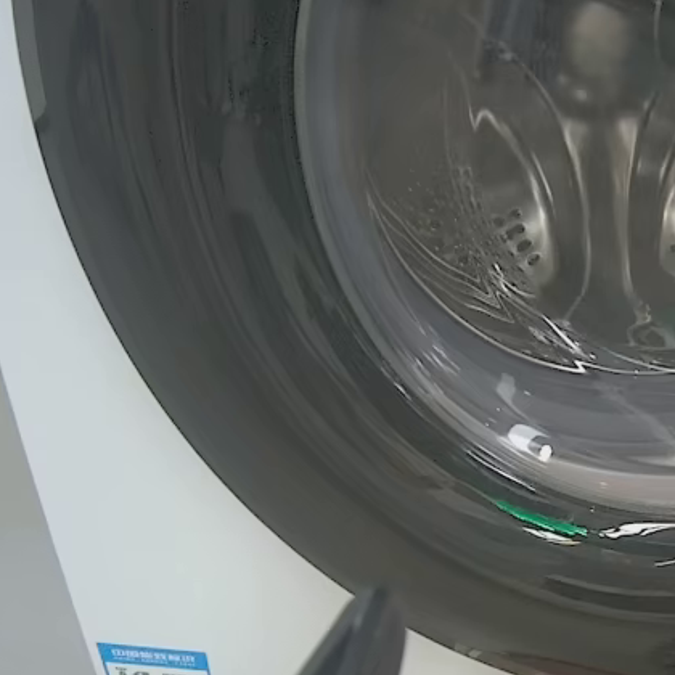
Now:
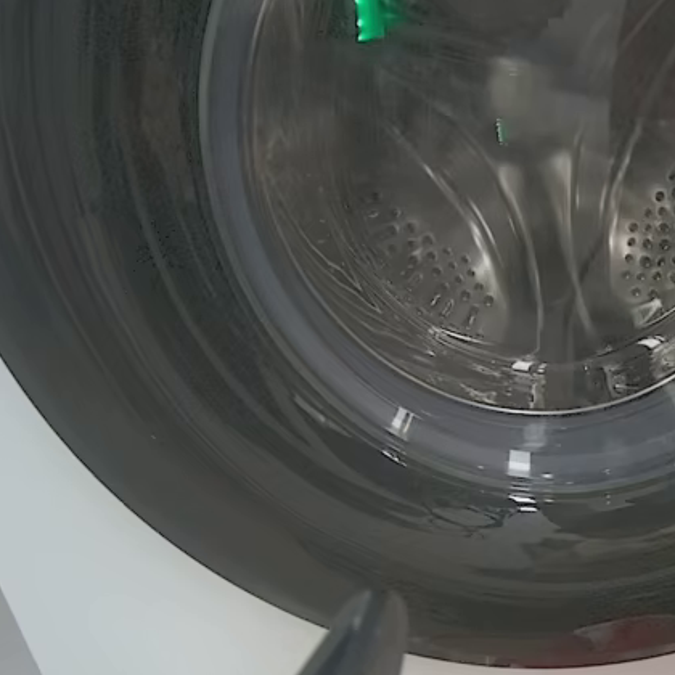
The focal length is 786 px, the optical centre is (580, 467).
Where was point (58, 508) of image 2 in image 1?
[103, 407]
